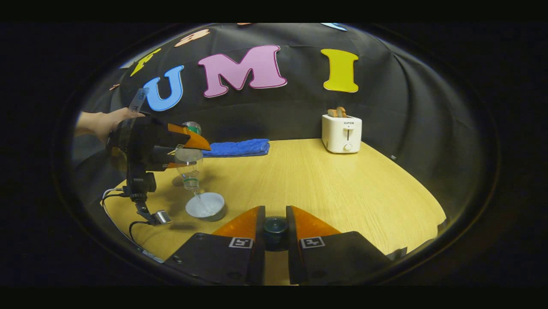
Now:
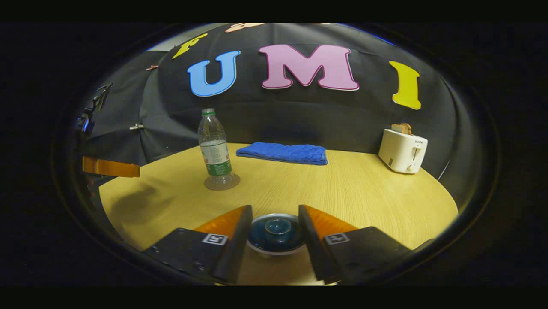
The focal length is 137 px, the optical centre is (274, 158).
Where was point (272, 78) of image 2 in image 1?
[211, 88]
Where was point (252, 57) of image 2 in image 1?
[194, 69]
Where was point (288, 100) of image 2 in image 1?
[228, 104]
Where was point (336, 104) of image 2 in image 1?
[270, 100]
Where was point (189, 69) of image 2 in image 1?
[144, 87]
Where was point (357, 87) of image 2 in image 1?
[285, 83]
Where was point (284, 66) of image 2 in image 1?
[219, 75]
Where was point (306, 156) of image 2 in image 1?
[248, 150]
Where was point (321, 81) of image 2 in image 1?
[251, 83]
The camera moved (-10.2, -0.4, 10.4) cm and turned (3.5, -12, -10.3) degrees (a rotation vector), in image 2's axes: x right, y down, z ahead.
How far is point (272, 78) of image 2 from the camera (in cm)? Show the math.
In image 1: (211, 88)
Lens distortion: too large to triangulate
Depth by eye: about 50.3 cm
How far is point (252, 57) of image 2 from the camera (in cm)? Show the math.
In image 1: (194, 69)
Lens distortion: too large to triangulate
Depth by eye: about 45.7 cm
